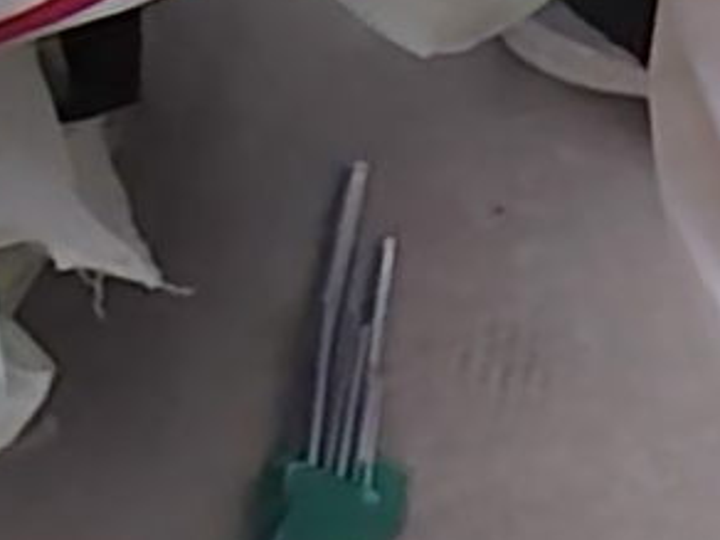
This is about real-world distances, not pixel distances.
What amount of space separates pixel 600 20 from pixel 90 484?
0.28 meters

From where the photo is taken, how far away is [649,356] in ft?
2.14

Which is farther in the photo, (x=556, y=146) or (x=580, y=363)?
(x=556, y=146)

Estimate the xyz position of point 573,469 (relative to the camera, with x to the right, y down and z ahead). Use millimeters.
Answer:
(82, 76, 618)

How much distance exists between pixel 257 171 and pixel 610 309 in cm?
16.2

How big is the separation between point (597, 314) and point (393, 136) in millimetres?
120

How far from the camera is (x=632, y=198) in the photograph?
2.299ft

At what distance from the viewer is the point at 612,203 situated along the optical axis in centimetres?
69.8

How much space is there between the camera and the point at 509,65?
28.77 inches

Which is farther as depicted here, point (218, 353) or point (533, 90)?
point (533, 90)

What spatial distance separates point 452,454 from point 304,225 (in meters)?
0.12

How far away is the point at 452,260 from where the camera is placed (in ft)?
2.20

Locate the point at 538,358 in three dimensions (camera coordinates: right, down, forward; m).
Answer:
(0.072, 0.036, 0.647)

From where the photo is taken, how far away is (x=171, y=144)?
2.315 ft

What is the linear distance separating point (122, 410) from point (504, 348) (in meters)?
0.15

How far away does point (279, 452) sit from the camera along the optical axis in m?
0.60

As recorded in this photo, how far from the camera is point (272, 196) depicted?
0.69m

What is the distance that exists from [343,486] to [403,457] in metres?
0.04

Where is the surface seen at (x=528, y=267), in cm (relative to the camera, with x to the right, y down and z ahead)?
(7.1, -0.1, 67.5)

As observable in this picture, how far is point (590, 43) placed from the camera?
711 millimetres
